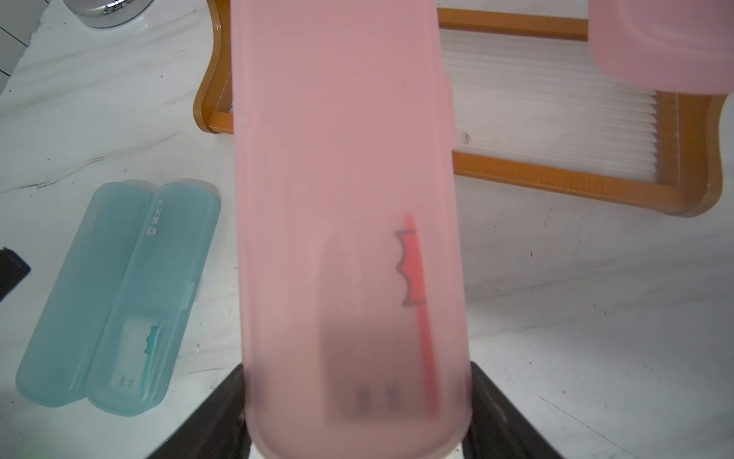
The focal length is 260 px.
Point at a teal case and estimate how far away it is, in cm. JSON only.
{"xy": [128, 380], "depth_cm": 24.4}
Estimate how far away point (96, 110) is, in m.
0.346
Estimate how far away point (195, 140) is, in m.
0.318
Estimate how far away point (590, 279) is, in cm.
23.8
